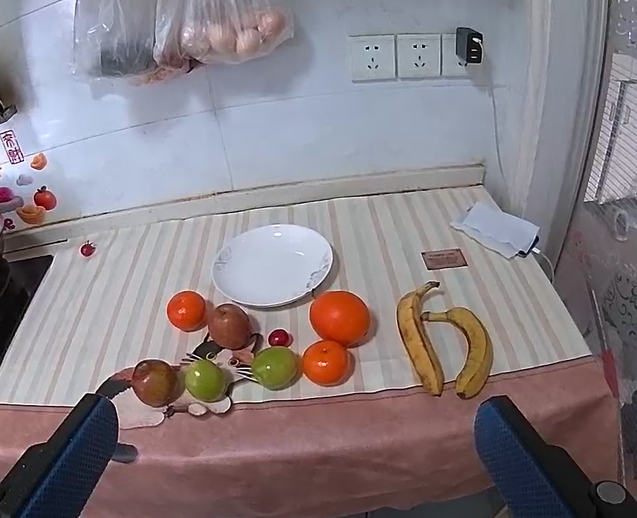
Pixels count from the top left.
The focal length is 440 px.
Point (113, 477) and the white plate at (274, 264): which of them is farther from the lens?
Probably the white plate at (274, 264).
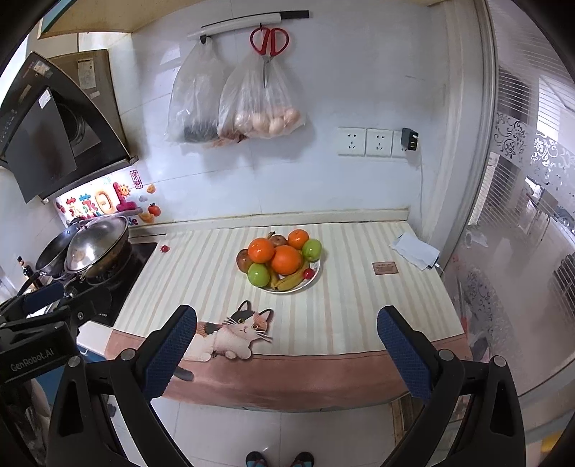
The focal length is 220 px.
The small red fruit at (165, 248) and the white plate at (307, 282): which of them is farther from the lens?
Probably the small red fruit.
